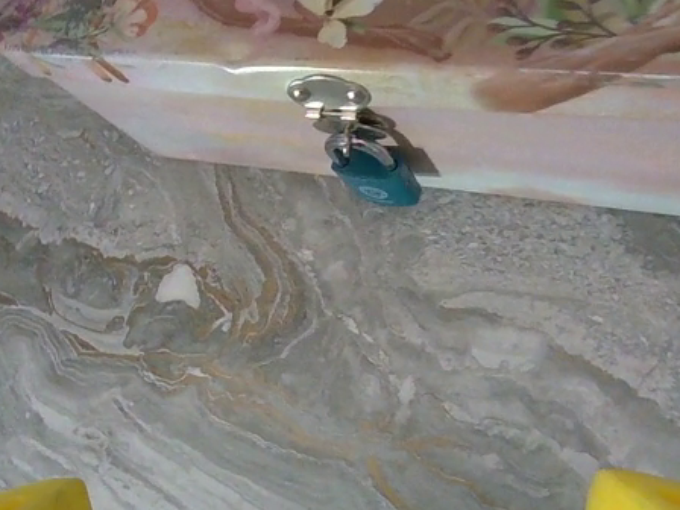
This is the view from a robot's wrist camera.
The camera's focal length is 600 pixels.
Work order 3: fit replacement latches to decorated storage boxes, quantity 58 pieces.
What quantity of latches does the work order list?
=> The work order lists 58 pieces.
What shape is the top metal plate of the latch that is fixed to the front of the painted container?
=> The plate is roughly oval with rounded ends.
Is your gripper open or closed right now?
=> It is open.
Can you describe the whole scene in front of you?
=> A box painted in soft pinks and creams with flowers and leaves sits on a grey, marble-patterned surface. A silvery hasp on its front holds a teal padlock with a metal shackle. Two yellow gripper fingertips show at the bottom corners of the view.
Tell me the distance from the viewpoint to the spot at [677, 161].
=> 16.1 cm.
